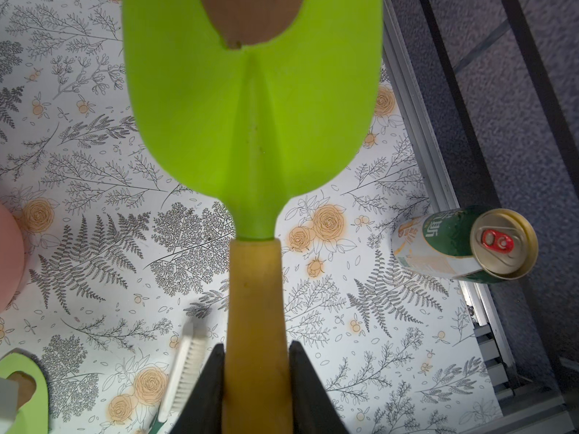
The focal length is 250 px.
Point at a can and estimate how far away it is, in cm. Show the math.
Position in the image: (474, 243)
Edge pixels: (460, 279), (469, 207)
Size in the image = sqrt((469 - 460)^2 + (279 - 207)^2) = 73 px
Actual size ≈ 6.0 cm
Depth = focal length * actual size / size in the image = 250 * 6.0 / 73 = 20.5 cm
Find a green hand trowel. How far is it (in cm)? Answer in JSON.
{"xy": [252, 118], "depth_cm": 6.9}
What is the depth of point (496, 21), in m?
0.265
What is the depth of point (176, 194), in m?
0.311
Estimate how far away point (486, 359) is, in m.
0.311
